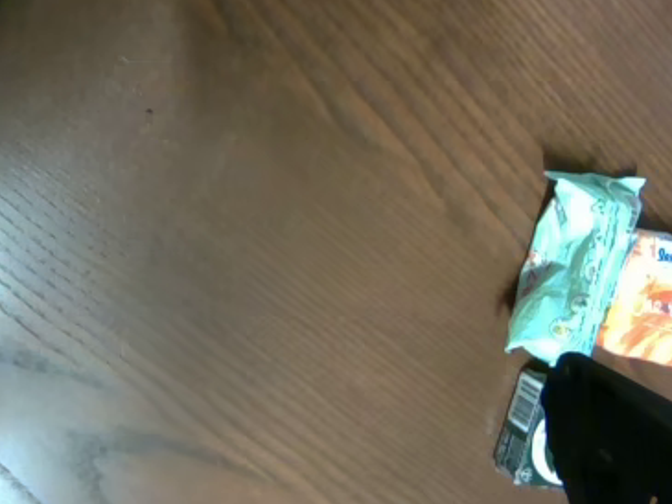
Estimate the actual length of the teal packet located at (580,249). approx. 4.3 inches
